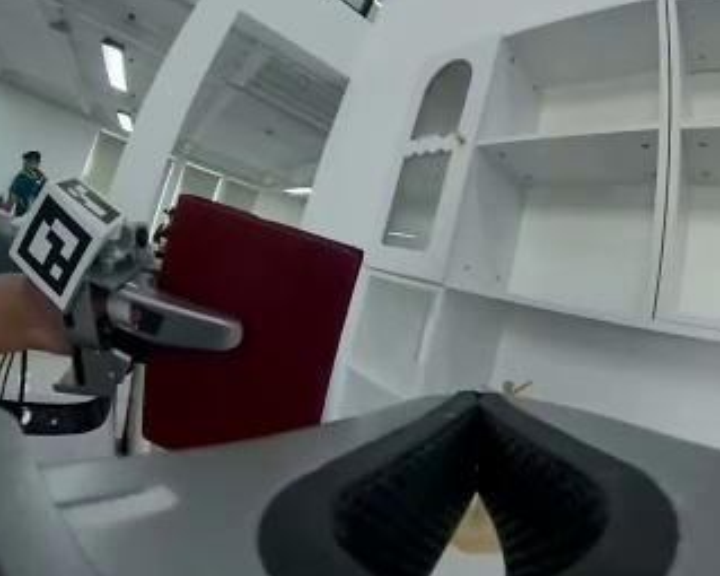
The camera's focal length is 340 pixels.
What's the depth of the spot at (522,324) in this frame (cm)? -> The camera is separated from the spot at (522,324) by 76.8 centimeters.
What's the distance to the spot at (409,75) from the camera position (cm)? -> Measured from the camera, the spot at (409,75) is 135.3 centimeters away.
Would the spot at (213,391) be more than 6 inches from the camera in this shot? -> yep
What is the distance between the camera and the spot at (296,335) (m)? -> The spot at (296,335) appears at a camera distance of 0.296 meters.
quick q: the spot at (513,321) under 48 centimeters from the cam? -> nope
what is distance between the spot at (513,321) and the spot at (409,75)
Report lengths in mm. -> The Euclidean distance from the spot at (513,321) to the spot at (409,75) measures 1199 millimeters.
